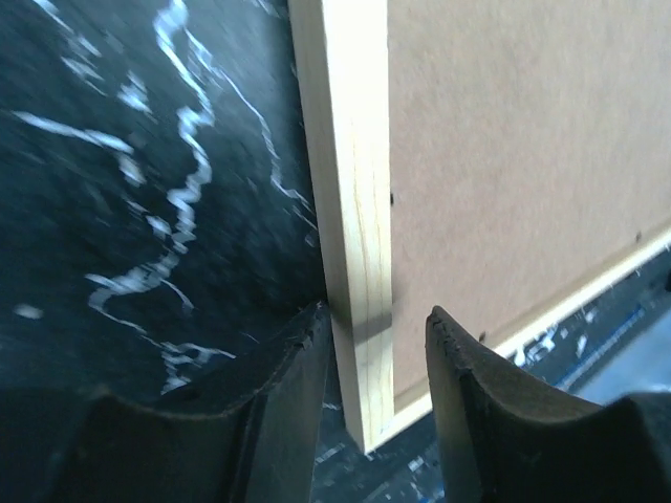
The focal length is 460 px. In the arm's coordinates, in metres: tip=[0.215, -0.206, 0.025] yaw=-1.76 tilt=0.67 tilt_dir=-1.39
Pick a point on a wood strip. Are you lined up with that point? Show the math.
Wood strip: at (340, 28)
Going straight down, the gripper lands at: (375, 309)
Offset right in the image ≈ -0.011 m
Offset up in the image ≈ 0.085 m
Image right, in the arm's axes = (cos(yaw), sin(yaw)) = (cos(-1.76), sin(-1.76)) = (-0.188, -0.982)
Image up, in the arm's axes = (-sin(yaw), cos(yaw)) = (0.982, -0.188)
Move = offset right × image right + offset up × image up = -0.011 × (-0.188, -0.982) + 0.085 × (0.982, -0.188) = (0.086, -0.005) m
New position = tip + move = (0.215, -0.206) + (0.086, -0.005) = (0.301, -0.211) m
Length of the move = √(0.086² + (-0.005)²) = 0.086 m
Lined up (within 0.02 m)? 0.086 ≥ 0.02, so no
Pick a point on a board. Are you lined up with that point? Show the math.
Board: at (556, 125)
Going straight down, the gripper lands at: (375, 309)
Offset right in the image ≈ 0.084 m
Offset up in the image ≈ 0.043 m
Image right, in the arm's axes = (cos(yaw), sin(yaw)) = (cos(-1.76), sin(-1.76)) = (-0.188, -0.982)
Image up, in the arm's axes = (-sin(yaw), cos(yaw)) = (0.982, -0.188)
Move = offset right × image right + offset up × image up = 0.084 × (-0.188, -0.982) + 0.043 × (0.982, -0.188) = (0.026, -0.091) m
New position = tip + move = (0.215, -0.206) + (0.026, -0.091) = (0.241, -0.297) m
Length of the move = √(0.026² + (-0.091)²) = 0.095 m
Lined up (within 0.02 m)? 0.095 ≥ 0.02, so no
